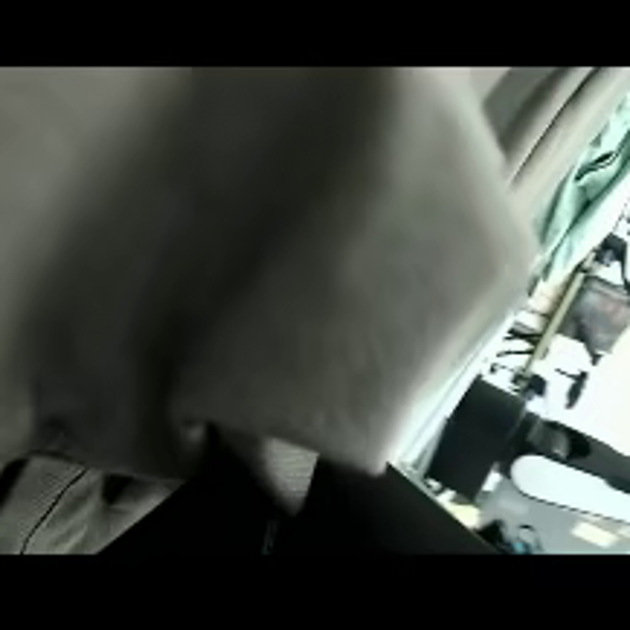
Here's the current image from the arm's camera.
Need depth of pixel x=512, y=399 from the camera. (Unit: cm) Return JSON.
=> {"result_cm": 80.7}
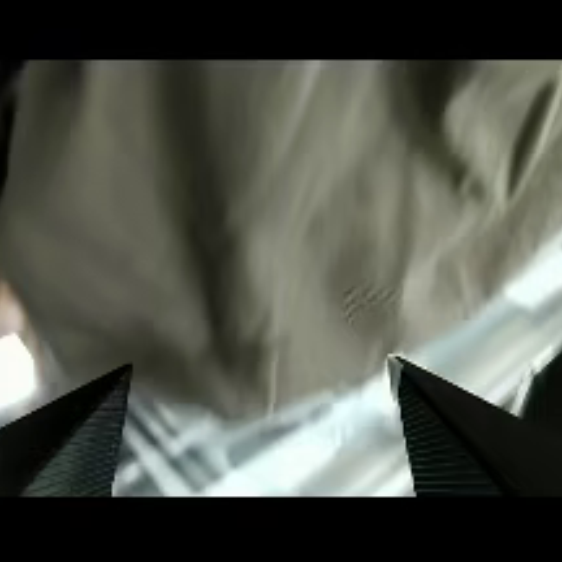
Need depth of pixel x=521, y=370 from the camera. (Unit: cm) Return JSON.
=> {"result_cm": 54.4}
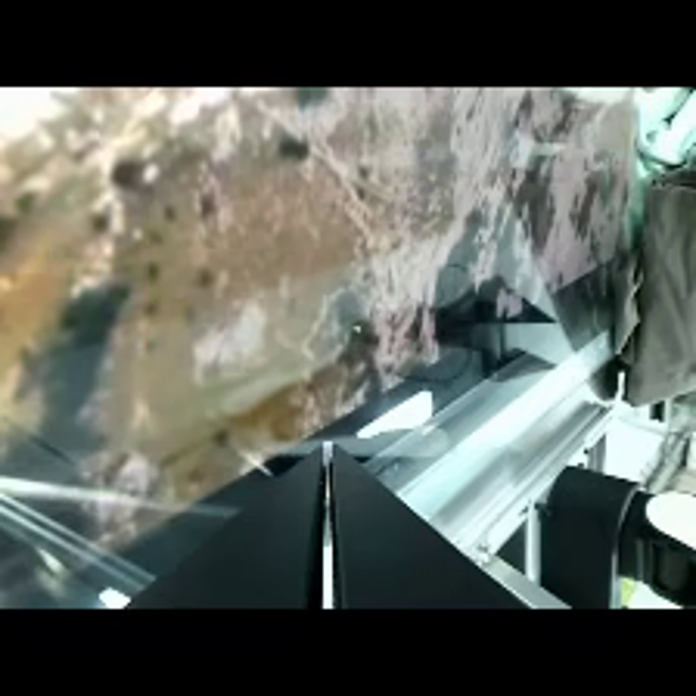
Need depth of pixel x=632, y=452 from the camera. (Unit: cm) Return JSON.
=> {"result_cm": 102.2}
